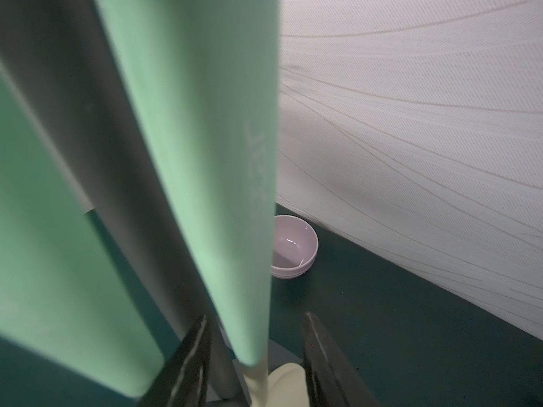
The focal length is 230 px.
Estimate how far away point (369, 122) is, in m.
0.371
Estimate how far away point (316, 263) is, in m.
0.450
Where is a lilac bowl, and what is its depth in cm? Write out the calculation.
Pixel: (296, 236)
Edge pixels: (293, 277), (297, 217)
Apparent size = sqrt((297 - 293)**2 + (277 - 217)**2) = 60 px
Physical size ~ 11.3 cm
Depth = focal length * physical size / apparent size = 230 * 11.3 / 60 = 43.3 cm
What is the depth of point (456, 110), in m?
0.290
